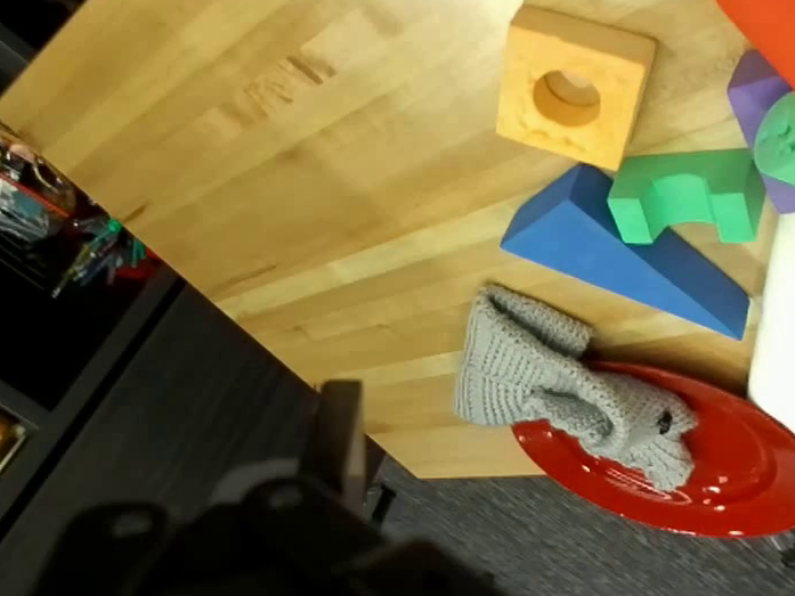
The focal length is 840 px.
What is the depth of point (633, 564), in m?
3.687
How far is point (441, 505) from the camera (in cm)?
398.8
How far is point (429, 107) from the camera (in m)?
0.539
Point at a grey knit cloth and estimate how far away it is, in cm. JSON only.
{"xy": [524, 382], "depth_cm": 67.2}
